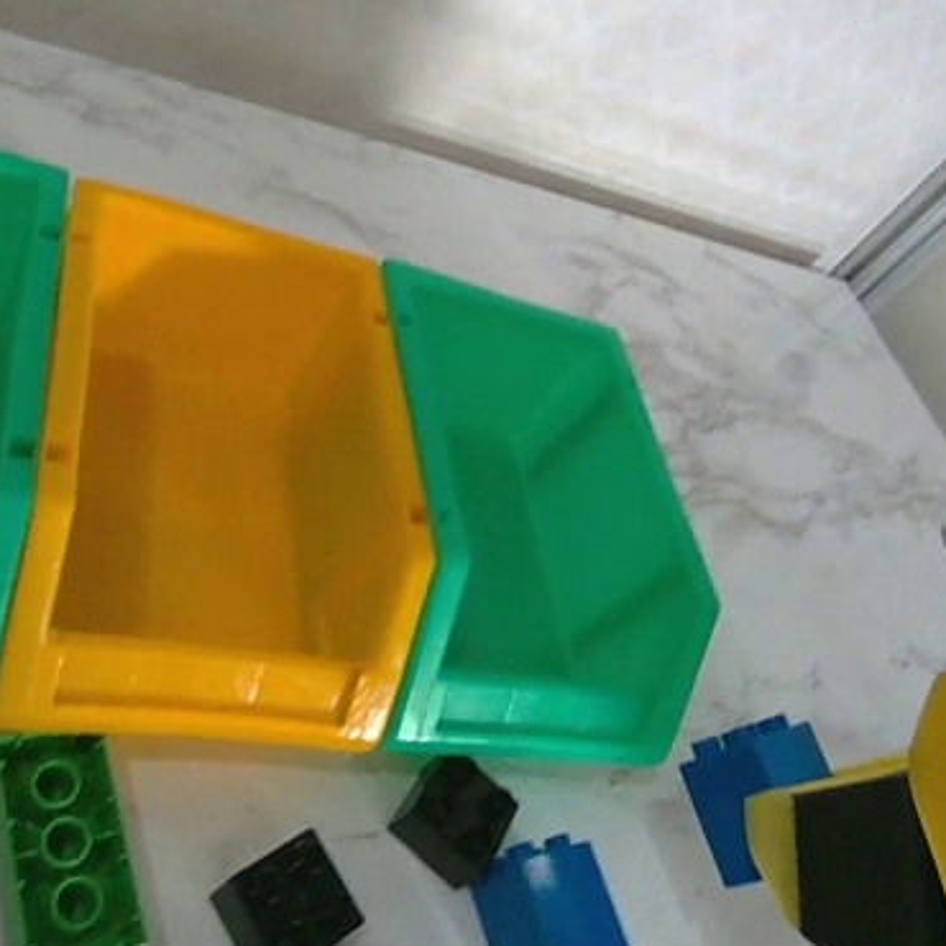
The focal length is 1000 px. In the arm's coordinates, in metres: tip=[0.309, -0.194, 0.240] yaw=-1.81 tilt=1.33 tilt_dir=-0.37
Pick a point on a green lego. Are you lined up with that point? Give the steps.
Green lego: at (75, 919)
Going straight down, the gripper lands: below the image
Gap right in the image ~ 0.014 m
Gap up in the image ~ 0.041 m
Image right, in the arm's axes = (cos(yaw), sin(yaw)) = (cos(-1.81), sin(-1.81)) = (-0.237, -0.972)
Image up, in the arm's axes = (-sin(yaw), cos(yaw)) = (0.972, -0.237)
Move = gap right * image right + gap up * image up = 0.014 * (-0.237, -0.972) + 0.041 * (0.972, -0.237) = (0.037, -0.023) m
Goal = tip + move = (0.309, -0.194) + (0.037, -0.023) = (0.346, -0.217) m
Length of the move = sqrt(0.037**2 + (-0.023)**2) = 0.044 m
Lined up (within 0.02 m)? 0.044 >= 0.02, so no
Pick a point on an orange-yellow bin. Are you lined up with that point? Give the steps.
Orange-yellow bin: at (228, 568)
Going straight down, the gripper lands: below the image
Gap right in the image ~ 0.041 m
Gap up in the image ~ 0.170 m
Image right, in the arm's axes = (cos(yaw), sin(yaw)) = (cos(-1.81), sin(-1.81)) = (-0.237, -0.972)
Image up, in the arm's axes = (-sin(yaw), cos(yaw)) = (0.972, -0.237)
Move = gap right * image right + gap up * image up = 0.041 * (-0.237, -0.972) + 0.170 * (0.972, -0.237) = (0.156, -0.080) m
Goal = tip + move = (0.309, -0.194) + (0.156, -0.080) = (0.465, -0.274) m
Length of the move = sqrt(0.156**2 + (-0.080)**2) = 0.175 m
Lined up (within 0.02 m)? 0.175 >= 0.02, so no
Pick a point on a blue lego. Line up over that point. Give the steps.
Blue lego: at (545, 908)
Going straight down, the gripper lands: below the image
Gap right in the image ~ 0.151 m
Gap up in the image ~ 0.063 m
Image right, in the arm's axes = (cos(yaw), sin(yaw)) = (cos(-1.81), sin(-1.81)) = (-0.237, -0.972)
Image up, in the arm's axes = (-sin(yaw), cos(yaw)) = (0.972, -0.237)
Move = gap right * image right + gap up * image up = 0.151 * (-0.237, -0.972) + 0.063 * (0.972, -0.237) = (0.025, -0.162) m
Goal = tip + move = (0.309, -0.194) + (0.025, -0.162) = (0.334, -0.356) m
Length of the move = sqrt(0.025**2 + (-0.162)**2) = 0.164 m
Already lined up (within 0.02 m)? 0.164 >= 0.02, so no
